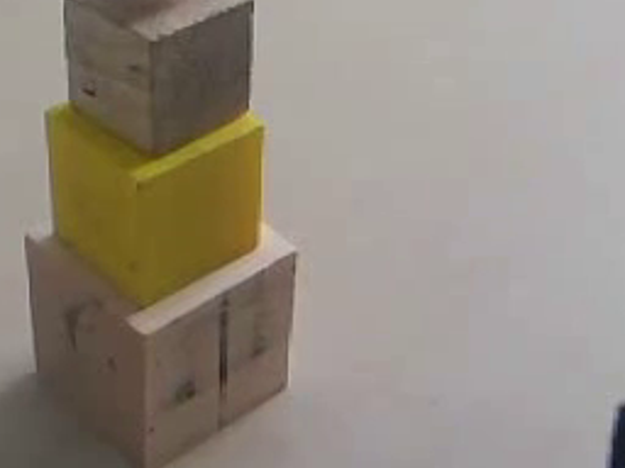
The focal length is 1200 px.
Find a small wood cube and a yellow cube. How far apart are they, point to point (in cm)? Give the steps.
Small wood cube: at (159, 376), depth ≈ 45.8 cm
Yellow cube: at (159, 223), depth ≈ 43.3 cm
Difference across the image ≈ 6.0 cm
Depth difference = 45.8 - 43.3 = 2.5 cm
Total distance = √(difference across the image² + depth difference²) = √(6.0² + 2.5²) = 6.5 cm
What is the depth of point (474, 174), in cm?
64.9
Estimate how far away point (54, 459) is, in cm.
49.2
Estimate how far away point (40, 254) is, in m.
0.485
